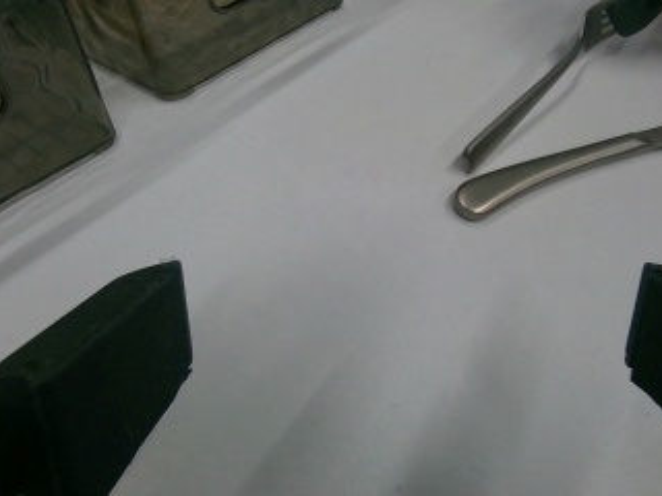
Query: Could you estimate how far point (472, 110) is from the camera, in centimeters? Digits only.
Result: 22.9
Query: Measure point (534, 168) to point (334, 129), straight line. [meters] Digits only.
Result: 0.095
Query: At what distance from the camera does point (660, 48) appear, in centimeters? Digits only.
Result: 27.8
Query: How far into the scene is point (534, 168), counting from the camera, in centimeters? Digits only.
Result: 19.4
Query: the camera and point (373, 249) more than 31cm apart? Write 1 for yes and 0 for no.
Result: 0
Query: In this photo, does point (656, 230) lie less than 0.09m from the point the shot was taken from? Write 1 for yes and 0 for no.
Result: 0
